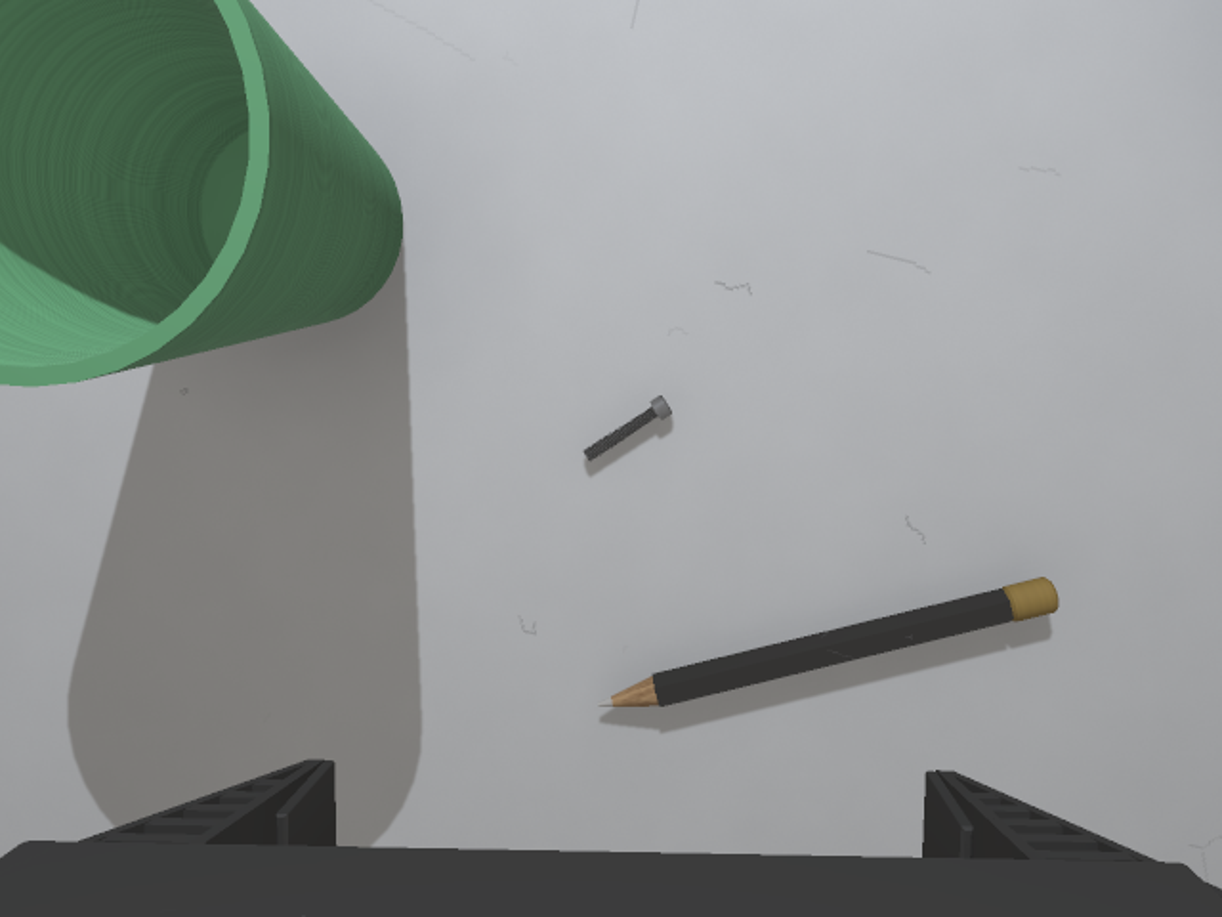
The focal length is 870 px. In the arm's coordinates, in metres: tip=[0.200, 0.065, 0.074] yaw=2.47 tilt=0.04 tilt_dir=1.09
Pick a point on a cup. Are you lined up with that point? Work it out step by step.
Cup: at (100, 186)
Where the gripper would land: (645, 610)
Gap right in the image ≈ -0.124 m
Gap up in the image ≈ 0.109 m
Image right, in the arm's axes = (cos(yaw), sin(yaw)) = (cos(2.47), sin(2.47)) = (-0.783, 0.622)
Image up, in the arm's axes = (-sin(yaw), cos(yaw)) = (-0.622, -0.783)
Move = gap right × image right + gap up × image up = -0.124 × (-0.783, 0.622) + 0.109 × (-0.622, -0.783) = (0.029, -0.162) m
Goal = tip + move = (0.200, 0.065) + (0.029, -0.162) = (0.229, -0.097) m
Distance to move = √(0.029² + (-0.162)²) = 0.165 m
Lined up (within 0.02 m)? 0.165 ≥ 0.02, so no
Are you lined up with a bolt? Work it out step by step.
Bolt: at (629, 428)
Where the gripper would land: (645, 610)
Gap right in the image ≈ -0.005 m
Gap up in the image ≈ 0.052 m
Image right, in the arm's axes = (cos(yaw), sin(yaw)) = (cos(2.47), sin(2.47)) = (-0.783, 0.622)
Image up, in the arm's axes = (-sin(yaw), cos(yaw)) = (-0.622, -0.783)
Move = gap right × image right + gap up × image up = -0.005 × (-0.783, 0.622) + 0.052 × (-0.622, -0.783) = (-0.028, -0.044) m
Goal = tip + move = (0.200, 0.065) + (-0.028, -0.044) = (0.172, 0.021) m
Distance to move = √((-0.028)² + (-0.044)²) = 0.052 m
Lined up (within 0.02 m)? 0.052 ≥ 0.02, so no
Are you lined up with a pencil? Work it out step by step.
Pencil: at (842, 644)
Where the gripper would land: (645, 610)
Gap right in the image ≈ 0.055 m
Gap up in the image ≈ -0.006 m
Image right, in the arm's axes = (cos(yaw), sin(yaw)) = (cos(2.47), sin(2.47)) = (-0.783, 0.622)
Image up, in the arm's axes = (-sin(yaw), cos(yaw)) = (-0.622, -0.783)
Move = gap right × image right + gap up × image up = 0.055 × (-0.783, 0.622) + (-0.006) × (-0.622, -0.783) = (-0.039, 0.039) m
Goal = tip + move = (0.200, 0.065) + (-0.039, 0.039) = (0.161, 0.104) m
Distance to move = √((-0.039)² + 0.039²) = 0.055 m
Lined up (within 0.02 m)? 0.055 ≥ 0.02, so no
